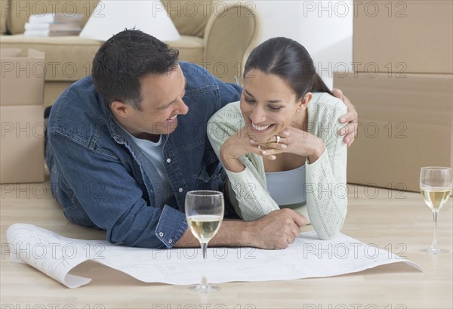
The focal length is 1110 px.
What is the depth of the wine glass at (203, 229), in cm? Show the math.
Edges: (204, 190), (204, 292)
True size ≈ 17.8 cm
Apparent size = 292 − 190 = 102 px
Depth = focal length × true size / apparent size = 1110 × 17.8 / 102 = 193.7 cm
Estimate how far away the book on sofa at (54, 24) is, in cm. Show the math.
Edges: (24, 24), (82, 24)
True size ≈ 26.3 cm
Apparent size = 82 − 24 = 58 px
Depth = focal length × true size / apparent size = 1110 × 26.3 / 58 = 503.3 cm
